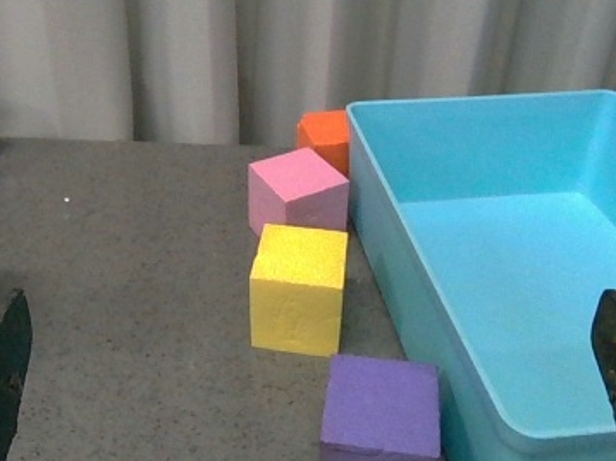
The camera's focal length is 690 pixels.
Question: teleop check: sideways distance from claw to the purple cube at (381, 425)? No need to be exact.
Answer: 6 centimetres right, approximately.

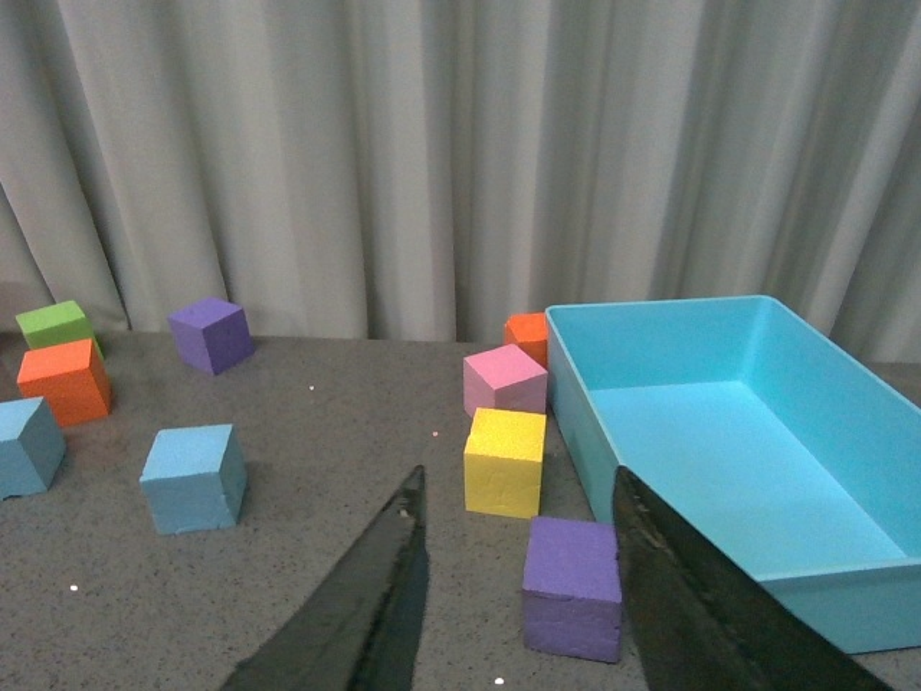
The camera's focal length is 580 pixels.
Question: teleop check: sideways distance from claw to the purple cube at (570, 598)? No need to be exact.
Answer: 5 centimetres right, approximately.

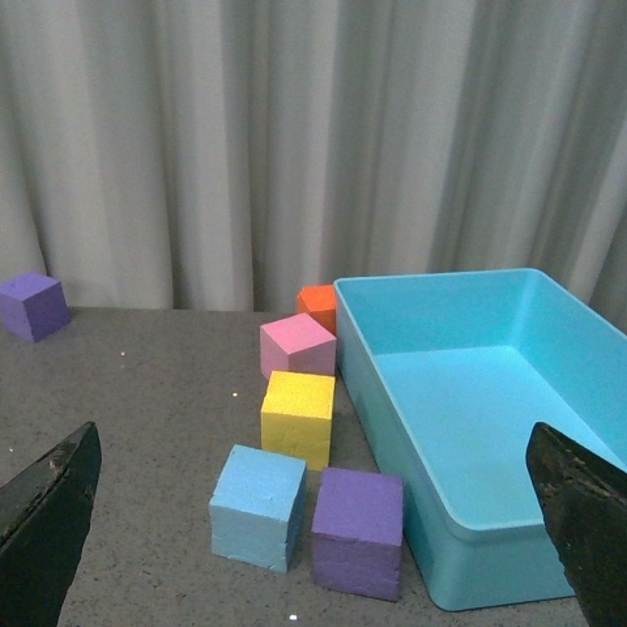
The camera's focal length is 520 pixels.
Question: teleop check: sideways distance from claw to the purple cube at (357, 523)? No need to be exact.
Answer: 6 centimetres right, approximately.

